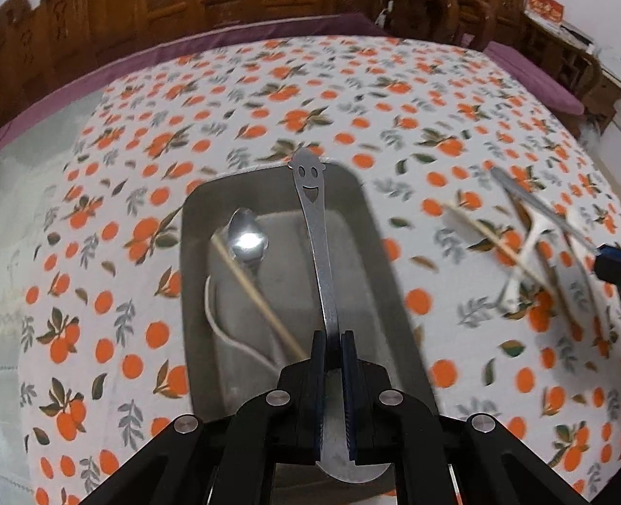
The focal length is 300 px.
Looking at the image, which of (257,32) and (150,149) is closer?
(150,149)

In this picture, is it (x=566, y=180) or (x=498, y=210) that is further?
(x=566, y=180)

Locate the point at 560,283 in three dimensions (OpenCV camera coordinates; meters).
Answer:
(0.248, 0.028, 0.216)

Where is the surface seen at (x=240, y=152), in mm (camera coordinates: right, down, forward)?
(-74, -105, 294)

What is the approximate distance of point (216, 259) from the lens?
22.6 centimetres

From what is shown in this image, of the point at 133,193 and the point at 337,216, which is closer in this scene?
the point at 337,216

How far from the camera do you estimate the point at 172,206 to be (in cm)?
25.8

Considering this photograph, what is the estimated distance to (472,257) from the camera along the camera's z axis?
0.231 metres

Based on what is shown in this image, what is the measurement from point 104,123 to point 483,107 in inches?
23.35

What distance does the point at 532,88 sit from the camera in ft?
2.185

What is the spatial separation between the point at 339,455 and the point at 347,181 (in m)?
0.174

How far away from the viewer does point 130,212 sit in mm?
256

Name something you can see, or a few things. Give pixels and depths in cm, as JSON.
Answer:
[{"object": "metal tray", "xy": [378, 247], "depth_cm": 18.4}, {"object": "chopstick", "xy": [257, 295], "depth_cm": 20.4}, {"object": "steel spoon", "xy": [316, 232], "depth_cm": 14.1}]

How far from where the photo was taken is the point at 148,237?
241 millimetres

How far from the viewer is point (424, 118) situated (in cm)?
33.4

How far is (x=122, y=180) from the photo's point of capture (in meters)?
0.280

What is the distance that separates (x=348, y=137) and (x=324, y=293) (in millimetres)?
228

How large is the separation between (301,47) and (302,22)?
591mm
